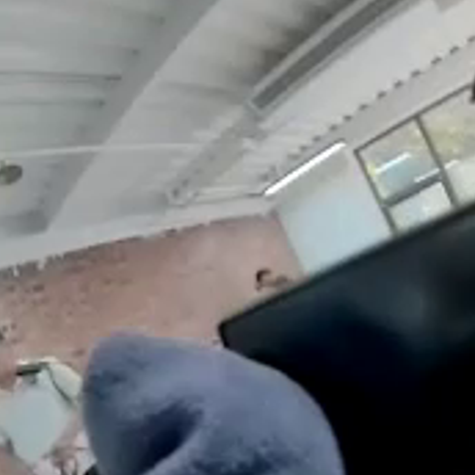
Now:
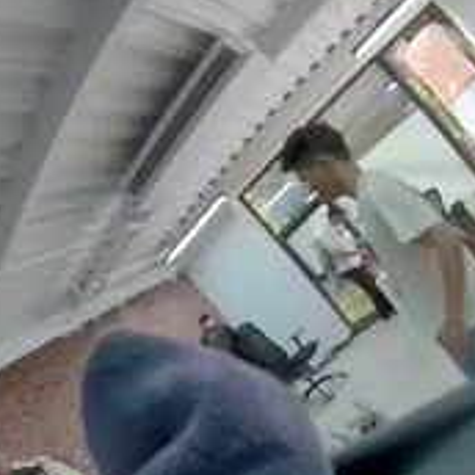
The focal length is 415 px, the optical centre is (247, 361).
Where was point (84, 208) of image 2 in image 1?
[202, 110]
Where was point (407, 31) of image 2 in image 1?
out of view
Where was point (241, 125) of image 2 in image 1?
[383, 74]
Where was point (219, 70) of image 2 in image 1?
[384, 6]
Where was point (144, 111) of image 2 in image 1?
[295, 24]
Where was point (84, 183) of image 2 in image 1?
[211, 83]
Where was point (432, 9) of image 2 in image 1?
out of view
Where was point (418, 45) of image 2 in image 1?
out of view
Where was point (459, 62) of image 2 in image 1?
out of view
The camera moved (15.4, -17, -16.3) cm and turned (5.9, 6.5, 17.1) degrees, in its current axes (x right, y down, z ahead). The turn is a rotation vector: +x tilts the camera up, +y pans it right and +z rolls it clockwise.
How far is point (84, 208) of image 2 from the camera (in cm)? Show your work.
Same point in image 1: (202, 110)
Lens distortion: too large to triangulate
Estimated depth ~ 349.4 cm
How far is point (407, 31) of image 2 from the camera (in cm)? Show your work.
Same point in image 1: out of view, so can't triangulate
Estimated depth ~ 402.2 cm
